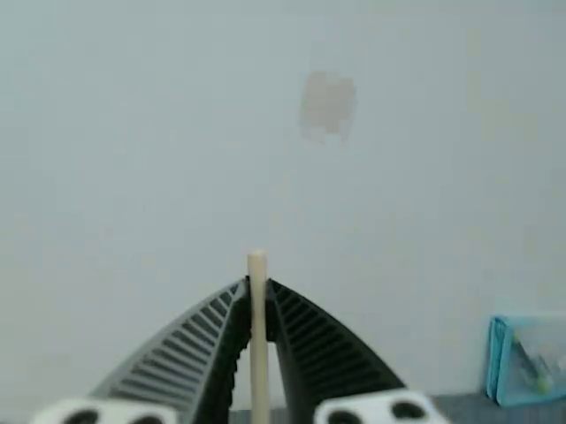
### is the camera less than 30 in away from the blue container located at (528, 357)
Yes.

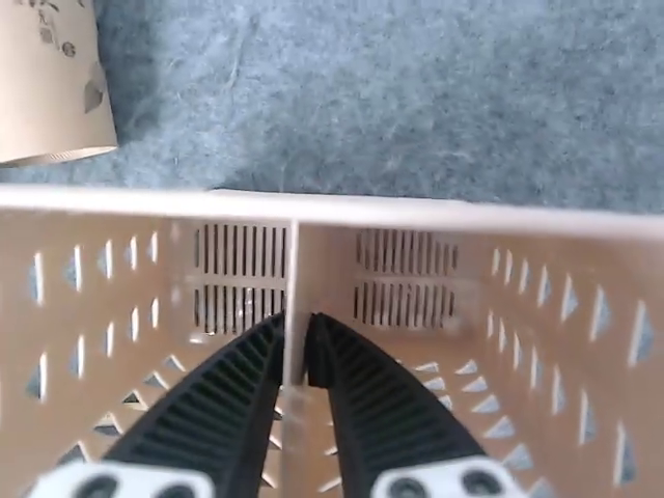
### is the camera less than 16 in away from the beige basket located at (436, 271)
Yes.

